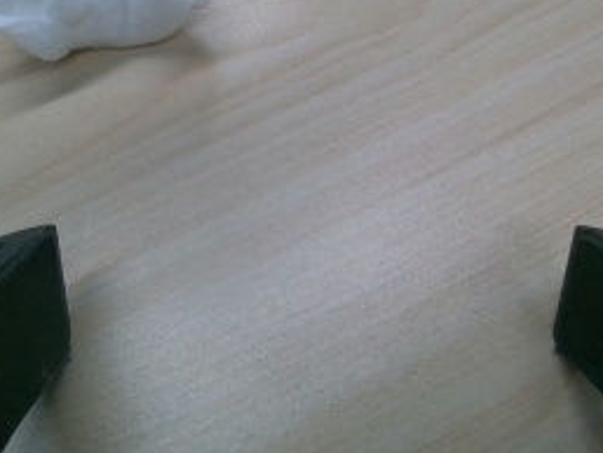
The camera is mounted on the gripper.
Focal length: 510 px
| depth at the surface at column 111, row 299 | 9.9 centimeters |
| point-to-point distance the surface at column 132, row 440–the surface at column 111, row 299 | 2.7 centimeters |
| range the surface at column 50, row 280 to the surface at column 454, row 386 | 7.4 centimeters |
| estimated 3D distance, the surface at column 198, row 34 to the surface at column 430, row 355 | 9.6 centimeters |
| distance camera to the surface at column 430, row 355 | 10.1 centimeters |
